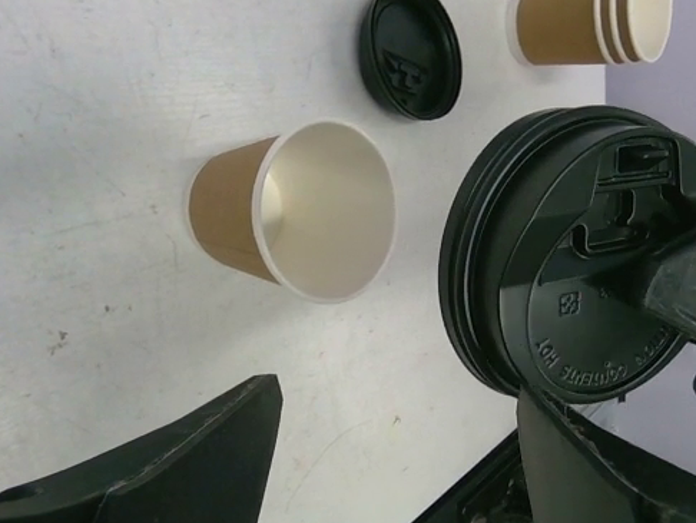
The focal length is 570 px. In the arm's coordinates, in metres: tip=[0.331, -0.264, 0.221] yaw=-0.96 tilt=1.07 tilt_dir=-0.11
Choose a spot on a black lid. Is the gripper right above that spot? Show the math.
Black lid: pixel (410, 48)
Spot straight below the gripper: (98, 314)
Offset right in the picture: about 0.218 m
Offset up in the picture: about 0.172 m
Picture right, in the arm's axes = (cos(yaw), sin(yaw)) = (cos(-0.96), sin(-0.96)) = (0.574, -0.819)
Picture up, in the arm's axes = (-sin(yaw), cos(yaw)) = (0.819, 0.574)
Move = offset right * picture right + offset up * picture up = 0.218 * (0.574, -0.819) + 0.172 * (0.819, 0.574) = (0.266, -0.080) m
New position = tip + move = (0.331, -0.264) + (0.266, -0.080) = (0.597, -0.344) m
Distance to move = sqrt(0.266^2 + (-0.080)^2) = 0.278 m
Lined up (within 0.02 m)? 0.278 >= 0.02, so no
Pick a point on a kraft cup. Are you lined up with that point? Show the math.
Kraft cup: pixel (292, 209)
Spot straight below the gripper: (98, 314)
Offset right in the picture: about 0.112 m
Offset up in the picture: about 0.055 m
Picture right, in the arm's axes = (cos(yaw), sin(yaw)) = (cos(-0.96), sin(-0.96)) = (0.574, -0.819)
Picture up, in the arm's axes = (-sin(yaw), cos(yaw)) = (0.819, 0.574)
Move = offset right * picture right + offset up * picture up = 0.112 * (0.574, -0.819) + 0.055 * (0.819, 0.574) = (0.109, -0.060) m
New position = tip + move = (0.331, -0.264) + (0.109, -0.060) = (0.440, -0.324) m
Distance to move = sqrt(0.109^2 + (-0.060)^2) = 0.124 m
Lined up (within 0.02 m)? 0.124 >= 0.02, so no
